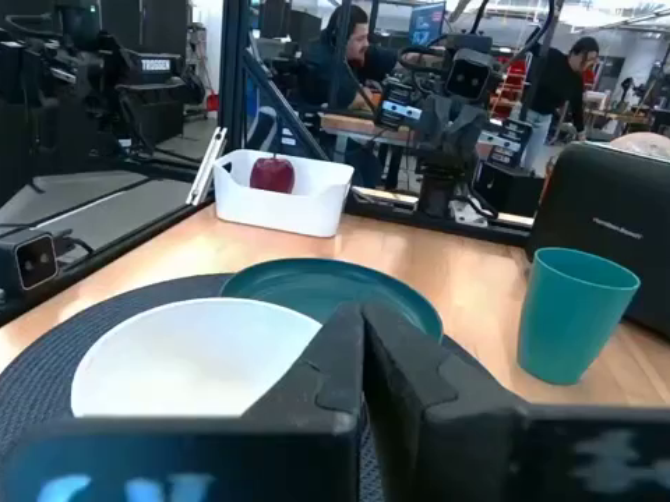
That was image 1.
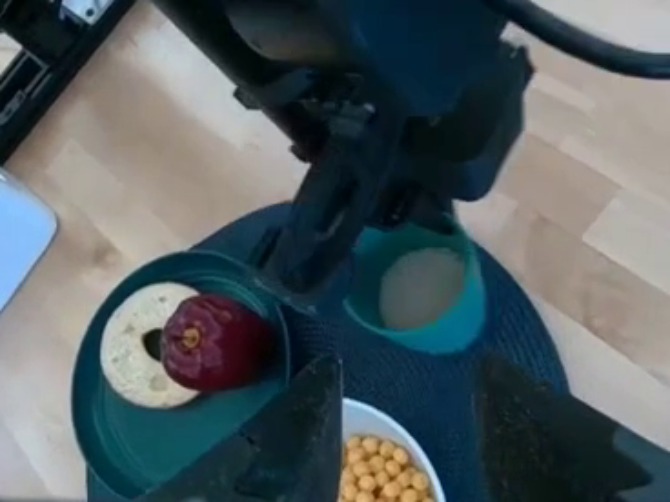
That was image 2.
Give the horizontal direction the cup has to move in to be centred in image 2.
left
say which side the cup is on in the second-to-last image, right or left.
right
